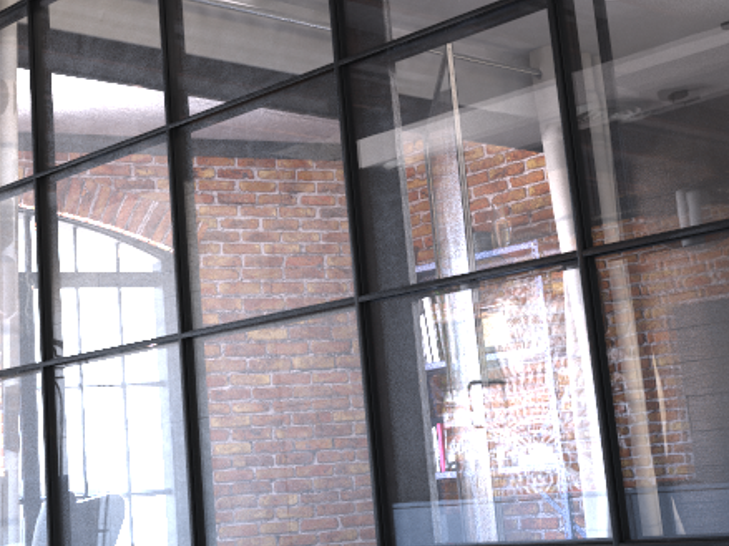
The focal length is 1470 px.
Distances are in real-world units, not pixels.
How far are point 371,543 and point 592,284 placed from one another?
0.55 meters

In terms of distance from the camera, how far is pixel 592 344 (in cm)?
196

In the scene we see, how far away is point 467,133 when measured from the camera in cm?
214

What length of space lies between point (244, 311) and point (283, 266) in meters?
0.12

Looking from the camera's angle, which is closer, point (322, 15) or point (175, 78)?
point (322, 15)

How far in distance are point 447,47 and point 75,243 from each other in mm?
973

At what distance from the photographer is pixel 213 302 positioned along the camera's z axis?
252cm

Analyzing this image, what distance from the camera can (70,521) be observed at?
2776mm

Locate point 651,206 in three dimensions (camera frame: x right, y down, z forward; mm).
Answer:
(367, -87, 1921)

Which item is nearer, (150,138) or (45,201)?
(150,138)

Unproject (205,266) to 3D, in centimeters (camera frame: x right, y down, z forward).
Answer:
(-28, -1, 254)

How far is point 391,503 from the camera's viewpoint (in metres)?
2.21

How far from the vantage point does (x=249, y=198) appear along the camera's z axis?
2.46 metres

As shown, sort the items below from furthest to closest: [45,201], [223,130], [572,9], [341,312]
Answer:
[45,201] > [223,130] > [341,312] > [572,9]

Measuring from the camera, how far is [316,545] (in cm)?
232

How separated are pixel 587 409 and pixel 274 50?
0.84 metres

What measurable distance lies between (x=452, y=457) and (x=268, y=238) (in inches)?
20.3

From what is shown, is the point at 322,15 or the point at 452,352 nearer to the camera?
the point at 452,352

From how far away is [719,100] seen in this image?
1.86 meters

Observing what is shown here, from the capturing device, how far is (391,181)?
2241mm

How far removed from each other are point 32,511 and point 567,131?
142 centimetres

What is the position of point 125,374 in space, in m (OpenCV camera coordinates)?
(-0.44, 0.18, 2.68)

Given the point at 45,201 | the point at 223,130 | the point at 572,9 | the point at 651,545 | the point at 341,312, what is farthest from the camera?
the point at 45,201
